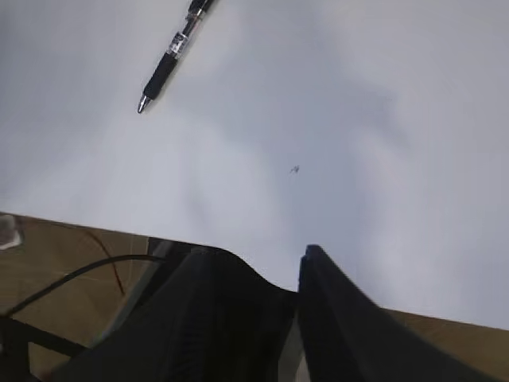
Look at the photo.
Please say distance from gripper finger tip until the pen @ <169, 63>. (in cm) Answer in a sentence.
The gap between the jaw tips and the pen @ <169, 63> is about 23.4 centimeters.
